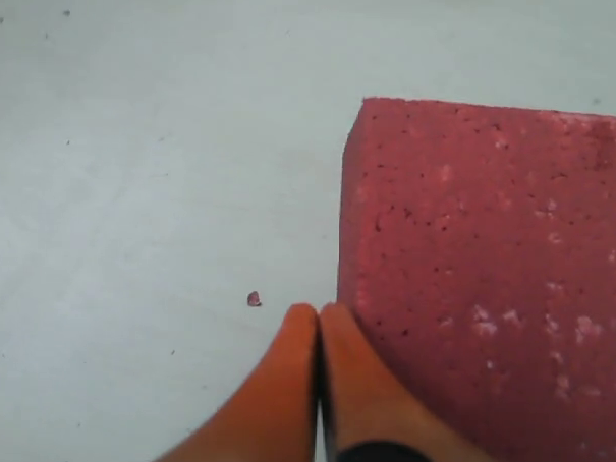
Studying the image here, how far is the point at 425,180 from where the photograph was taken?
0.118 meters

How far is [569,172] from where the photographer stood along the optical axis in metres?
0.117

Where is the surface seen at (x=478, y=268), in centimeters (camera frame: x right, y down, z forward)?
(3.8, 0.8, 11.4)

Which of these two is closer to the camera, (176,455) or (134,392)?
(176,455)

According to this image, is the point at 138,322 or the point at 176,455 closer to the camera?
the point at 176,455

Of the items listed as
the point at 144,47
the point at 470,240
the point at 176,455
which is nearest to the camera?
the point at 176,455

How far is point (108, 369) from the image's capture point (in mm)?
223

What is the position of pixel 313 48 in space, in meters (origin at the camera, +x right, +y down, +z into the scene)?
(0.003, -0.098, 0.265)

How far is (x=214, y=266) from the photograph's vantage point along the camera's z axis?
23.7 centimetres

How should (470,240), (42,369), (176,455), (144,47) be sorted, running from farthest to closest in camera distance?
(144,47) → (42,369) → (470,240) → (176,455)

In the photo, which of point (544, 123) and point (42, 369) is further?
point (42, 369)

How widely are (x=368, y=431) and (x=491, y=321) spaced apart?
54 millimetres

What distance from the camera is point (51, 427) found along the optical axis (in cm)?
21.5

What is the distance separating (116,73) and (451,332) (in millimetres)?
207

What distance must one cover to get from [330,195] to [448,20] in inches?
4.95

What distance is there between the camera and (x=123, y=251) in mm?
232

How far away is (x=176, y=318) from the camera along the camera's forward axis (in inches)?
9.09

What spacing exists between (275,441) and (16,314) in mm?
196

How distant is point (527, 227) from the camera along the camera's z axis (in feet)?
0.377

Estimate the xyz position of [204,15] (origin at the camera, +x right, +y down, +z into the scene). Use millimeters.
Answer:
(-54, -111, 257)

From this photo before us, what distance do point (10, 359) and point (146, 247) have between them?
0.070 meters

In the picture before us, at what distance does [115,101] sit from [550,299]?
211 mm

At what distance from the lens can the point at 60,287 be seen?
0.225 m
